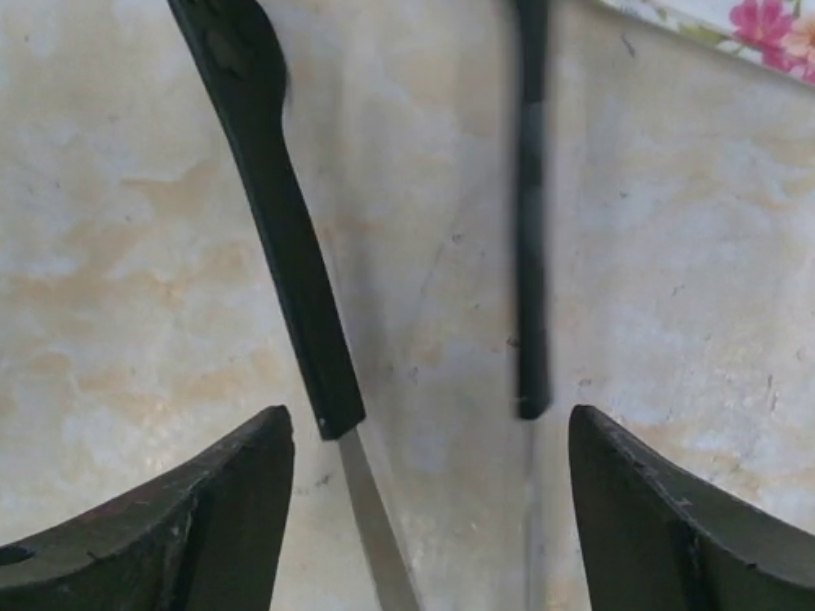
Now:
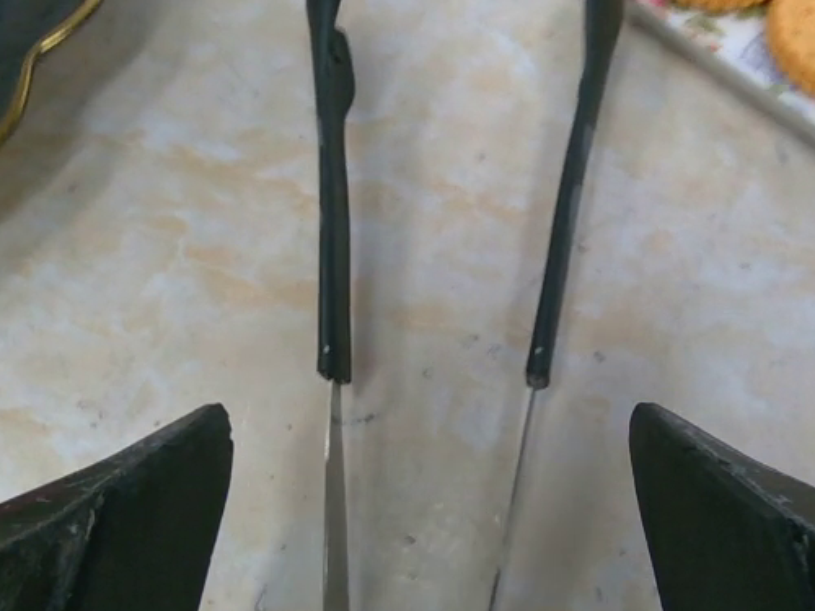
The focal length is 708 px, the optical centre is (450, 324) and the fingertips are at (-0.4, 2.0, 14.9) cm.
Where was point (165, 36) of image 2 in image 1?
out of view
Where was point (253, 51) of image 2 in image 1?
[27, 134]
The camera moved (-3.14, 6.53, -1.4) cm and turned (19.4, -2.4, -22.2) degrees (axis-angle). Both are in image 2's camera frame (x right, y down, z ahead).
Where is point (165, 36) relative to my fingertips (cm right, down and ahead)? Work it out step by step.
In image 1: out of view, so can't triangulate
Estimated depth: about 23.8 cm
Right of the camera: about -9.7 cm
Down from the camera: about -9.8 cm
From the fingertips = (right, down, depth) - fingertips = (-9.7, -9.8, 23.8) - (-0.4, 2.0, 14.9) = (-9.3, -11.8, 8.9) cm
Would the fingertips close on that exact spot? no
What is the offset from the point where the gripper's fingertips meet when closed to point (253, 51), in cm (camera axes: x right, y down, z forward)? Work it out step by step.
In image 1: (27, 134)
Lens distortion: small
Without the rotation = (27, 134) rotated by (-19.4, 2.4, 22.2) degrees = (141, 247)
Disparity in y = 247 - 51 = 196 px
Pixels from centre = 247 - 324 = -77 px
Depth = (focal length * move down - pixels from centre * move ahead) / disparity = (708 * 6.53 - (-77) * (-1.4)) / 196 = (4623.24 - 107.8) / 196 = 4515.44 / 196 = 23.0 cm
Right of the camera = (x - centre x) * depth / focal length = (253 - 450) * 23.0 / 708 = -6.4 cm
Down from the camera = (y - centre y) * depth / focal length = (51 - 324) * 23.0 / 708 = -8.9 cm
From the fingertips = (right, down, depth) - fingertips = (-6.4, -8.9, 23.0) - (-0.4, 2.0, 14.9) = (-6.0, -10.9, 8.1) cm
Would the fingertips close on that exact spot? no
